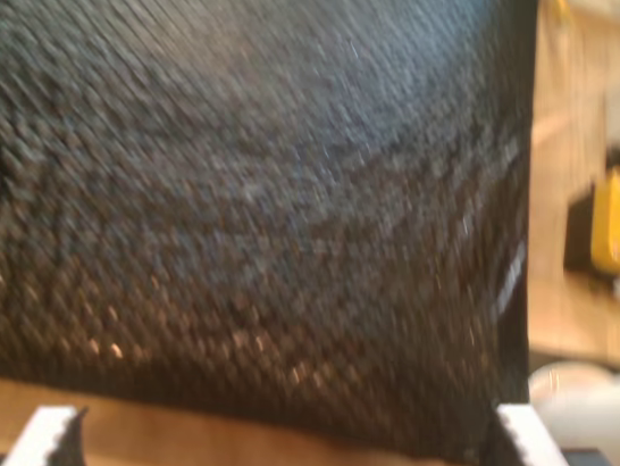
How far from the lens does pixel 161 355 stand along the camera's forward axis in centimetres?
35.8

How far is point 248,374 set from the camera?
367 mm

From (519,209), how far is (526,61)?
12.5cm

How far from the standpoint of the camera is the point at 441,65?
1.605 feet

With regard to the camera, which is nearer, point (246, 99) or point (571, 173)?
point (246, 99)

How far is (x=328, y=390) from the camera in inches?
14.76

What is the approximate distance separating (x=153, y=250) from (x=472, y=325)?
0.622 ft

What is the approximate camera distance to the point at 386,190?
432mm

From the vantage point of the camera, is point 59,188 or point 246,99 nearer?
point 59,188

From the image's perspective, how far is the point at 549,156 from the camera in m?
0.575

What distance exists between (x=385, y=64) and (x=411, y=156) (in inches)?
2.82

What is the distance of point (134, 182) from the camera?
15.36 inches

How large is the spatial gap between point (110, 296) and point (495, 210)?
248 millimetres

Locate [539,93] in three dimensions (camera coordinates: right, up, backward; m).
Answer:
(0.192, 0.116, -0.587)

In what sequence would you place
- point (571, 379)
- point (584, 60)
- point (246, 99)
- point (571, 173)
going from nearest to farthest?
1. point (246, 99)
2. point (571, 379)
3. point (571, 173)
4. point (584, 60)

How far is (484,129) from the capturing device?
1.571 feet

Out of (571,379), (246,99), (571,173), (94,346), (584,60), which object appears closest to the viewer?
(94,346)

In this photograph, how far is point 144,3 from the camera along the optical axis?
0.442 metres

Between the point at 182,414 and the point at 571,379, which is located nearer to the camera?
the point at 182,414

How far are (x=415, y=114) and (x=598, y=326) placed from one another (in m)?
0.220

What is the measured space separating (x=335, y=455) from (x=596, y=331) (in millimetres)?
241

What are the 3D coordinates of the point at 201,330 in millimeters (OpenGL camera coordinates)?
(-57, -51, -366)

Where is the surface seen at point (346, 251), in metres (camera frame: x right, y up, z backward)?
(0.022, -0.011, -0.406)
